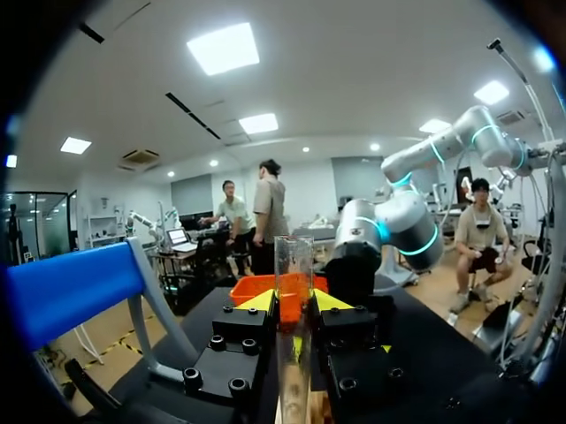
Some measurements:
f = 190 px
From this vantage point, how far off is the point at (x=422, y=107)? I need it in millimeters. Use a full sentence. The range from the camera to the point at (x=422, y=107) is 2194 mm.
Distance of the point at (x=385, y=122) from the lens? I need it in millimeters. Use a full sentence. Relative to the camera, the point at (x=385, y=122) sits at a depth of 2990 mm.
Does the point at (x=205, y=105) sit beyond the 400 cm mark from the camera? Nope.
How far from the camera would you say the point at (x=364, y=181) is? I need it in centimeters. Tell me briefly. The point at (x=364, y=181) sits 530.1 cm from the camera.
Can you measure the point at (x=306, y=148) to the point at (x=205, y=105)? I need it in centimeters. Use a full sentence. The direct distance between the point at (x=306, y=148) and the point at (x=205, y=105) works out to 277.1 cm.
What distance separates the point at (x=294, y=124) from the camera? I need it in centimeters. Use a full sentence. The camera is separated from the point at (x=294, y=124) by 314.7 cm.
